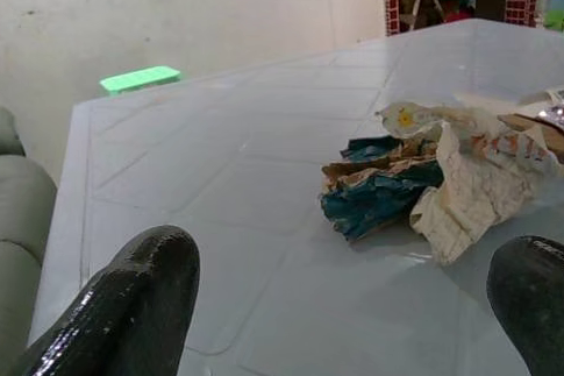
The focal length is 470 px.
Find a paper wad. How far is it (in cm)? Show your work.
Position in the image: (494, 165)
Edge pixels: (427, 107), (505, 219)
Apparent span = sqrt((505 - 427)**2 + (219 - 107)**2) = 136 px
Actual span ~ 8.2 cm
Distance from the camera = focal length * actual span / apparent span = 470 * 8.2 / 136 = 28.3 cm
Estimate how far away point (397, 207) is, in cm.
29.3
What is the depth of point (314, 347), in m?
0.219
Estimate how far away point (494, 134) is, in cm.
29.3
